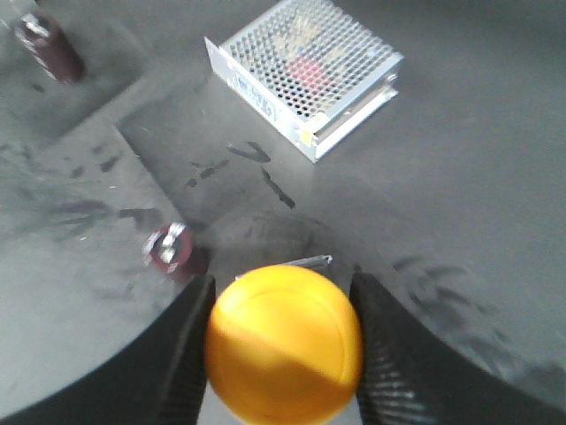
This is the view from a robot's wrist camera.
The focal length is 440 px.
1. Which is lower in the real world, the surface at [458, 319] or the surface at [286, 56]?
surface at [458, 319]
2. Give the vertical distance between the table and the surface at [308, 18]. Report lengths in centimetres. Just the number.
3.9
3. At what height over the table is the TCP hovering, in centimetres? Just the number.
18.7
